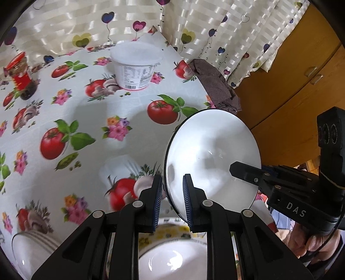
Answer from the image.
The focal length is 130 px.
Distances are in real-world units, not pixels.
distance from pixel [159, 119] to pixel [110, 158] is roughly 126 millimeters
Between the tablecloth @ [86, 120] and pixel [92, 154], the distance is 74 millimeters.
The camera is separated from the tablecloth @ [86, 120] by 221 millimeters.
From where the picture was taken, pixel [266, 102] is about 670 millimeters away.
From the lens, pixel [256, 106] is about 740 millimeters away.
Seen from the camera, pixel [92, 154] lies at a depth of 201 millimeters.
